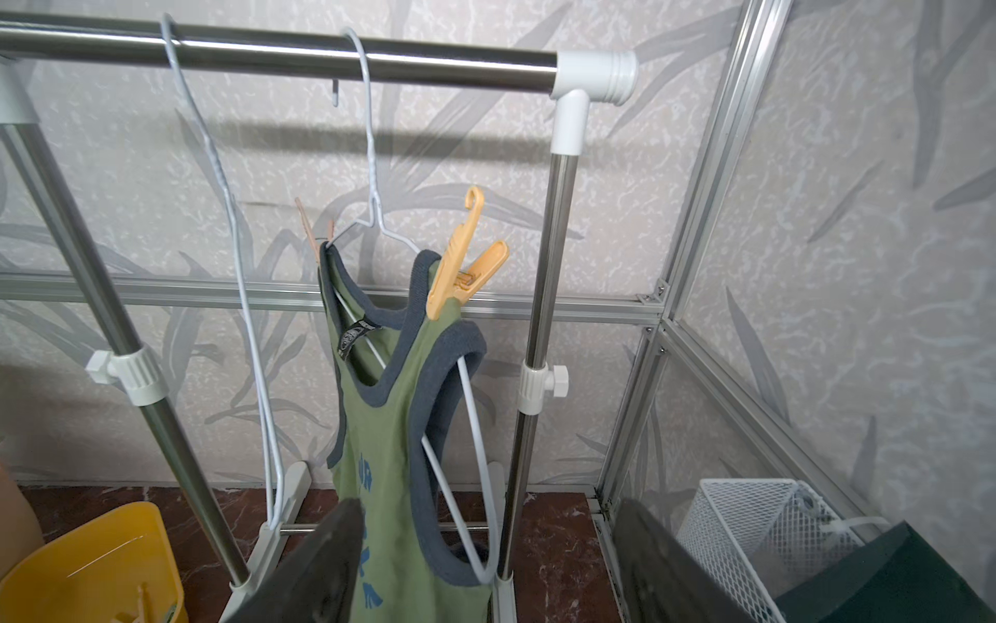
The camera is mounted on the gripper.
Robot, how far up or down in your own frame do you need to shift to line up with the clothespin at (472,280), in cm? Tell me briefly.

Roughly 1.8 centimetres up.

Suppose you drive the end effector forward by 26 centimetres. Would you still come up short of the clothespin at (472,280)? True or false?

false

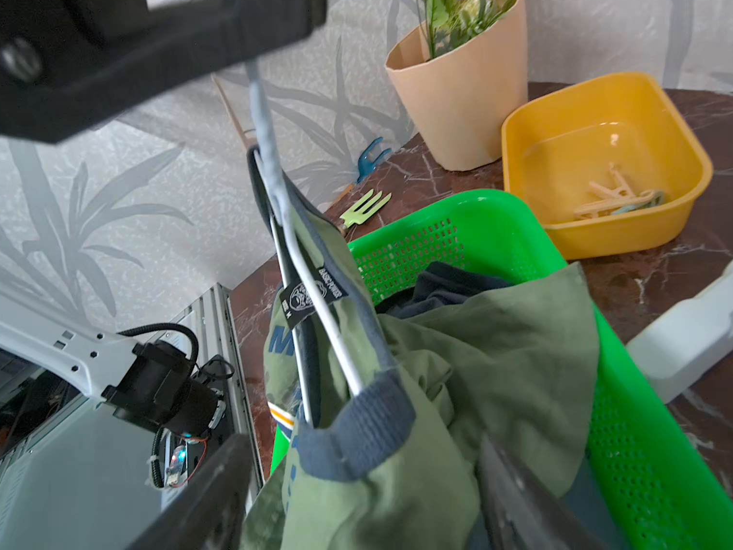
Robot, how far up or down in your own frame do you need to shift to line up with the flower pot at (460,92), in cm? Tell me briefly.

Roughly 8.3 centimetres up.

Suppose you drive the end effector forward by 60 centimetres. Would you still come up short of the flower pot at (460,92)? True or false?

false

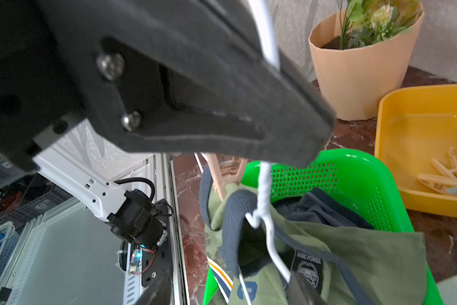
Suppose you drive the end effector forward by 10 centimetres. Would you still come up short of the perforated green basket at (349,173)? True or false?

true

